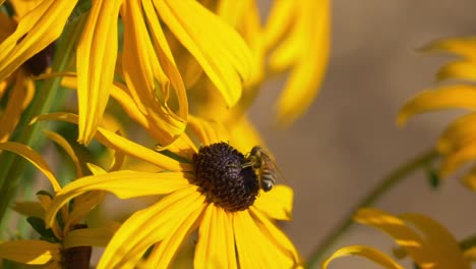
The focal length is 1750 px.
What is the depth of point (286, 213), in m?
0.470
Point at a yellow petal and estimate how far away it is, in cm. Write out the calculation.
Pixel: (123, 145)
Edge pixels: (38, 116), (190, 169)
Size in pixels = sqrt((190 - 38)^2 + (169 - 116)^2) = 161 px
Actual size: about 4.0 cm
Depth = focal length * actual size / size in pixels = 1750 * 4.0 / 161 = 43.5 cm
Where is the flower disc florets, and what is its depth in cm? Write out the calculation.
Pixel: (226, 176)
Edge pixels: (201, 148), (249, 206)
Size in pixels = sqrt((249 - 201)^2 + (206 - 148)^2) = 75 px
Actual size: about 2.0 cm
Depth = focal length * actual size / size in pixels = 1750 * 2.0 / 75 = 46.7 cm
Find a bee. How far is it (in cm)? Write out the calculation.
Pixel: (262, 167)
Edge pixels: (253, 147), (272, 187)
Size in pixels = sqrt((272 - 253)^2 + (187 - 147)^2) = 44 px
Actual size: about 1.2 cm
Depth = focal length * actual size / size in pixels = 1750 * 1.2 / 44 = 47.7 cm
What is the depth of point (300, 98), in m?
0.577
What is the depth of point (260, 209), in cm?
46.7
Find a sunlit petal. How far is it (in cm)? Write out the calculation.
Pixel: (118, 186)
Edge pixels: (53, 200), (185, 175)
Size in pixels = sqrt((185 - 53)^2 + (200 - 175)^2) = 134 px
Actual size: about 3.3 cm
Depth = focal length * actual size / size in pixels = 1750 * 3.3 / 134 = 43.1 cm
